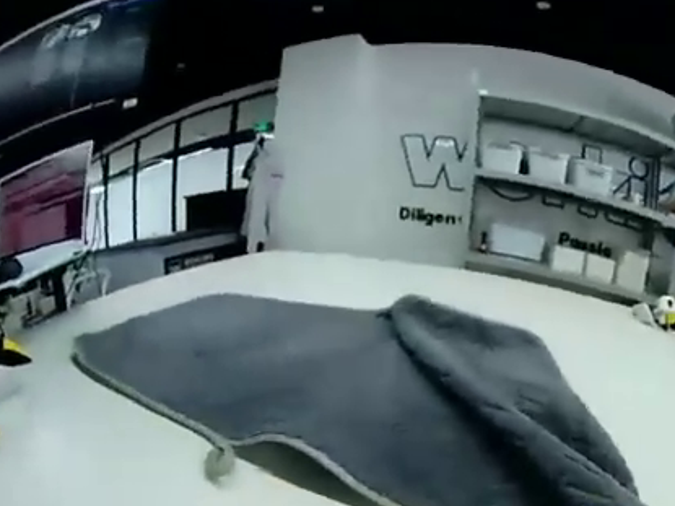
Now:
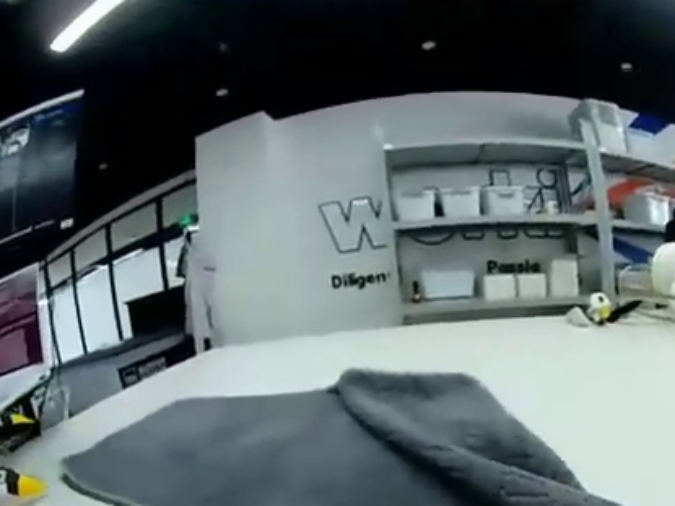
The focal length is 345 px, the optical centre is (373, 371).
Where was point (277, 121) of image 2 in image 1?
[372, 46]
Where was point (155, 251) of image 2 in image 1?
[224, 152]
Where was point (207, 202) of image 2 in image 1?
[285, 112]
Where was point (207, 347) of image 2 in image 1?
[259, 249]
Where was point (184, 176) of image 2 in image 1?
[266, 84]
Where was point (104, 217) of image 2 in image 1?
[176, 113]
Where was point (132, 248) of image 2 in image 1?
[200, 146]
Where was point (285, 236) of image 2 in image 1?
[361, 158]
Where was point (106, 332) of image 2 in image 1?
[159, 223]
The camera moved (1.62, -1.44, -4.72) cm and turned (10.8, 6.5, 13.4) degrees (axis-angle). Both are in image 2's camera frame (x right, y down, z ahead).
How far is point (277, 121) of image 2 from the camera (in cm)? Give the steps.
In image 1: (372, 46)
Lens distortion: too large to triangulate
Depth ≈ 242.9 cm
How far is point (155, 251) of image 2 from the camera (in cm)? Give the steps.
In image 1: (224, 152)
Lens distortion: too large to triangulate
Depth ≈ 337.1 cm
